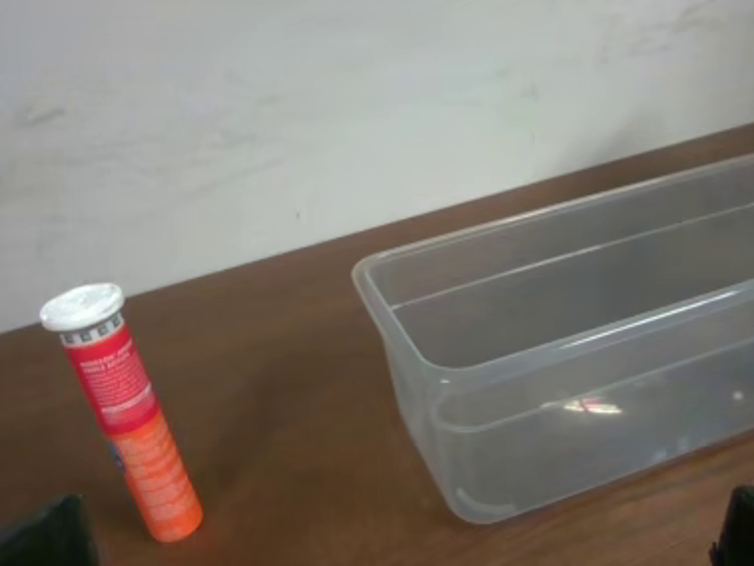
Prompt: Still short of the box at pixel (625, 375) after the jaws advance 130 millimetres straight ahead? (yes/no)
Response: yes

Prompt: How far should you strafe to line up with the box at pixel (625, 375), in mm?
Response: right: 96 millimetres

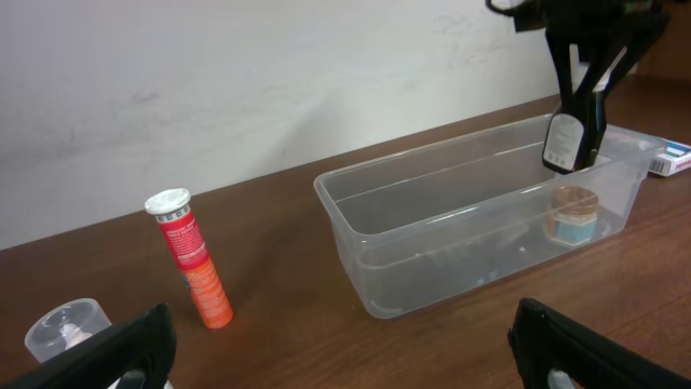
Prompt: Still short of the small jar after the jaws advance 100 millimetres straight ahead? (yes/no)
Response: yes

Prompt: How far should you strafe to line up with the box at pixel (437, 222), in mm?
Response: right: 71 millimetres

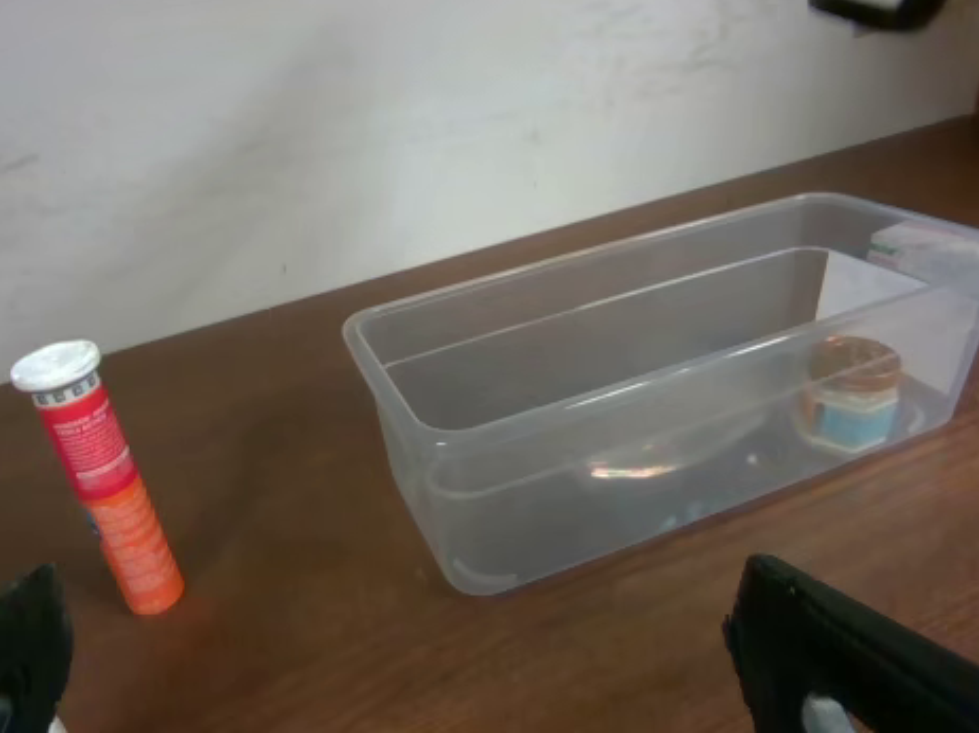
Prompt: Still short of the small jar after the jaws advance 300 millimetres straight ahead? (yes/no)
Response: no

Prompt: How far should you strafe to line up with the small jar, in mm?
Response: right: 217 millimetres

